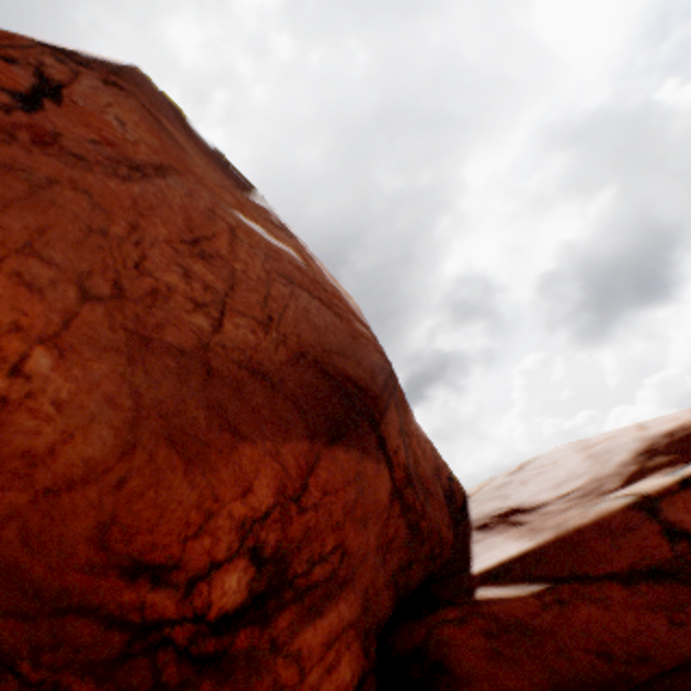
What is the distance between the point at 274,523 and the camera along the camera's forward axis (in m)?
7.28

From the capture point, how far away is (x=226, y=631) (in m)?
6.78

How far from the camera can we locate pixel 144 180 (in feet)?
31.2

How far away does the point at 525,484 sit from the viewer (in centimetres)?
1285

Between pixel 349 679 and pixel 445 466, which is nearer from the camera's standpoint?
pixel 349 679

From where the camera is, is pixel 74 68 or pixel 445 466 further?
pixel 445 466

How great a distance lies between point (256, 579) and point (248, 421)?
69.1 inches

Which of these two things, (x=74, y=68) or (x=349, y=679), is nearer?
(x=349, y=679)

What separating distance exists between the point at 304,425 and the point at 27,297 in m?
3.53

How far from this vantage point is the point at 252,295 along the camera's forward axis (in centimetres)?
916

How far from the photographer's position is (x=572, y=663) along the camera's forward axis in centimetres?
843

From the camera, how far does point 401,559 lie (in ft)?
32.7

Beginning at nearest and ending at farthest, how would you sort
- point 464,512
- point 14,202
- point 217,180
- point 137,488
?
point 137,488
point 14,202
point 217,180
point 464,512

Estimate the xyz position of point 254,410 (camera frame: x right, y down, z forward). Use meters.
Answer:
(-1.07, 0.77, 7.88)

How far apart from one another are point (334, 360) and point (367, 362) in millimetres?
665

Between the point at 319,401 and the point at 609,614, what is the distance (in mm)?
4545

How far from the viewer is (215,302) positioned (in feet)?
28.2

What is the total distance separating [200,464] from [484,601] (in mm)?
4540

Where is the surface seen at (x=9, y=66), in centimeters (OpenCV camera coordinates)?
(-428, -349, 882)

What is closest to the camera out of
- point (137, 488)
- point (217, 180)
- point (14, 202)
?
point (137, 488)

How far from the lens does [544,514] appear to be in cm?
1132

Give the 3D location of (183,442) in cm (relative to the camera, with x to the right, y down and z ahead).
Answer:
(-168, 101, 686)

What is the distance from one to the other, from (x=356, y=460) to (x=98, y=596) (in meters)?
3.65
